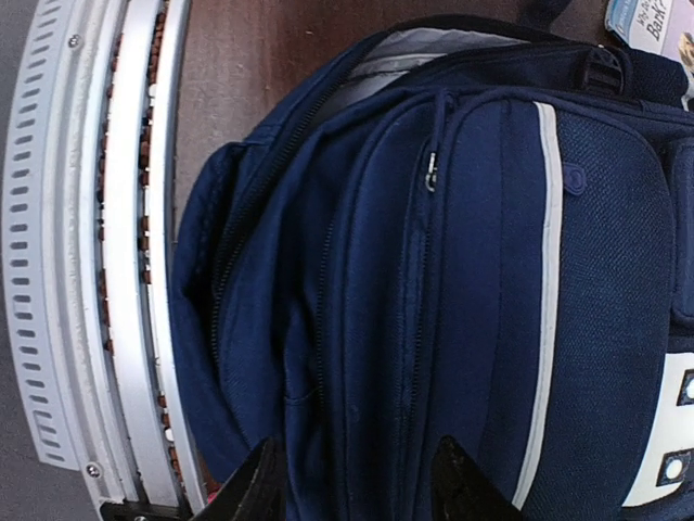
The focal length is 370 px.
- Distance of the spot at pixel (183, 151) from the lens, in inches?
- 7.0 inches.
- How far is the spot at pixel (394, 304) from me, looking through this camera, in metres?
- 0.131 metres.
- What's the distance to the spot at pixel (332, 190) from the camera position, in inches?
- 5.6 inches.
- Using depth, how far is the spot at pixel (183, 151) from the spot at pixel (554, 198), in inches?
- 7.2 inches.
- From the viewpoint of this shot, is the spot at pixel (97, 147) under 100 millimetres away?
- No.
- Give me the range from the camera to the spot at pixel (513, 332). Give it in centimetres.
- 13.1 centimetres.
